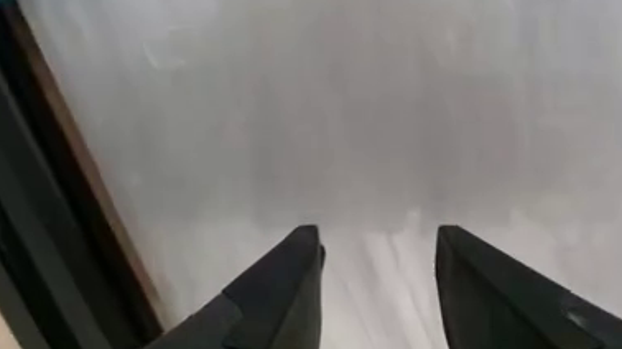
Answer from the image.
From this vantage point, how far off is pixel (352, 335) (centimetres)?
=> 13 centimetres.
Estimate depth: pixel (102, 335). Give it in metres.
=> 0.12 metres.
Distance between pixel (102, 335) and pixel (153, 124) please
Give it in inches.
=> 2 inches.
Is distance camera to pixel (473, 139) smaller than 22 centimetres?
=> Yes.
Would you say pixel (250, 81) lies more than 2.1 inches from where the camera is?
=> Yes.
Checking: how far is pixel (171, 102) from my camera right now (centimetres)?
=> 11 centimetres.
